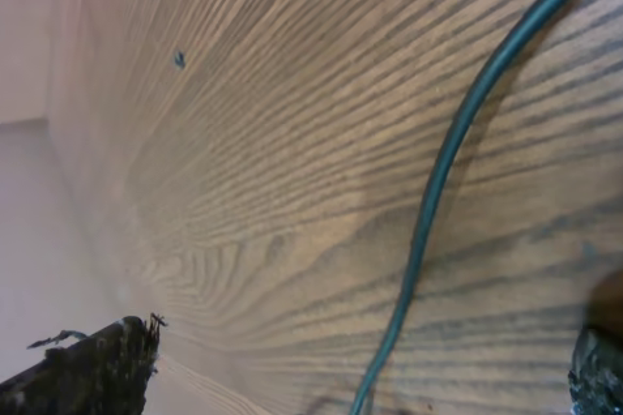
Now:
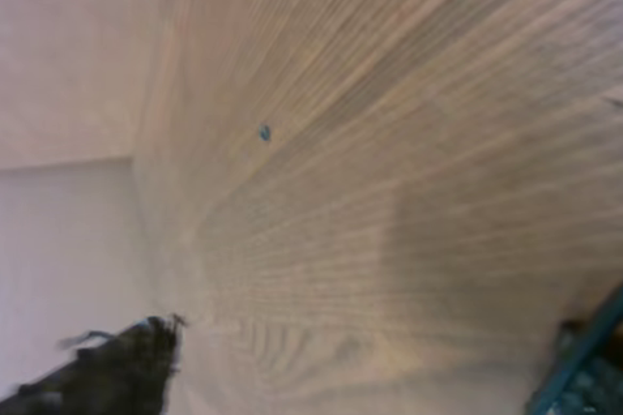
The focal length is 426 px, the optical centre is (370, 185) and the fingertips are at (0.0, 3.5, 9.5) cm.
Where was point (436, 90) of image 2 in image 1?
out of view
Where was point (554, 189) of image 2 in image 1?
[406, 54]
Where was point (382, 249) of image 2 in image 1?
[291, 145]
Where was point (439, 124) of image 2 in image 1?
[321, 16]
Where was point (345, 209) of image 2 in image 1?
[258, 117]
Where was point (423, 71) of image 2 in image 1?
out of view
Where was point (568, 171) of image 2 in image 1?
[414, 36]
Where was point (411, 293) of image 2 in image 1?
[318, 178]
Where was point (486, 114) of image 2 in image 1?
out of view
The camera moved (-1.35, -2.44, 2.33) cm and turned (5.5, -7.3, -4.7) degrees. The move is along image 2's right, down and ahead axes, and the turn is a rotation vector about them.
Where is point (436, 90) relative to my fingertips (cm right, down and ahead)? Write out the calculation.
In image 1: out of view, so can't triangulate
Depth by eye: about 11.7 cm
Right of the camera = (x - centre x) * depth / focal length = (436 - 370) * 11.7 / 426 = 1.8 cm
Down from the camera = (y - centre y) * depth / focal length = (90 - 185) * 11.7 / 426 = -2.6 cm
From the fingertips = (right, down, depth) - fingertips = (1.8, -2.6, 11.7) - (0.0, 3.5, 9.5) = (1.8, -6.1, 2.2) cm
If I closed now, would that point be between the fingertips? no
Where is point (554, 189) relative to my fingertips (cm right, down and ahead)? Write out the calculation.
In image 1: (406, 54)
Lens distortion: small
Corrected for the turn = (406, 54) rotated by (-5.5, 7.3, 4.7) degrees = (469, 101)
Shift in y = 101 - 189 = -88 px
Pixels from centre = 101 - 185 = -84 px
Depth = (focal length * move down - pixels from centre * move ahead) / shift = (426 * (-2.44) - (-84) * 2.33) / (-88) = (-1039.44 - (-195.72)) / (-88) = -843.72 / (-88) = 9.6 cm
Right of the camera = (x - centre x) * depth / focal length = (554 - 370) * 9.6 / 426 = 4.1 cm
Down from the camera = (y - centre y) * depth / focal length = (189 - 185) * 9.6 / 426 = 0.1 cm
From the fingertips = (right, down, depth) - fingertips = (4.1, 0.1, 9.6) - (0.0, 3.5, 9.5) = (4.1, -3.4, 0.1) cm
If I closed now, would that point be between the fingertips? no
